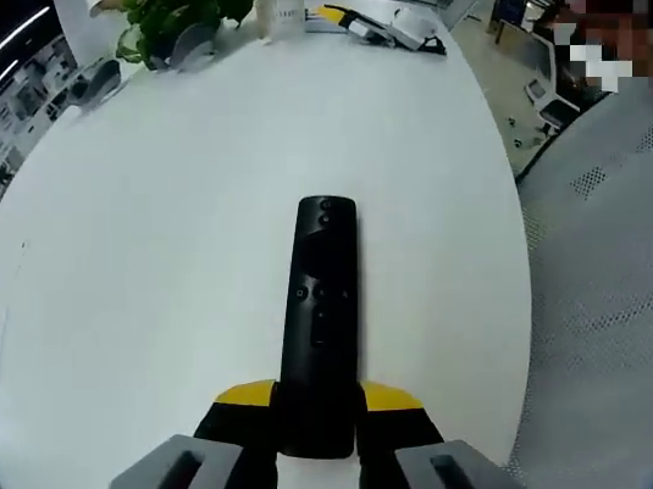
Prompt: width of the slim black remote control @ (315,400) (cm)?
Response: My estimate is 3.4 centimeters.

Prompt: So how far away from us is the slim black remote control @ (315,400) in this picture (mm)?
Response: I'd estimate 99 millimeters.

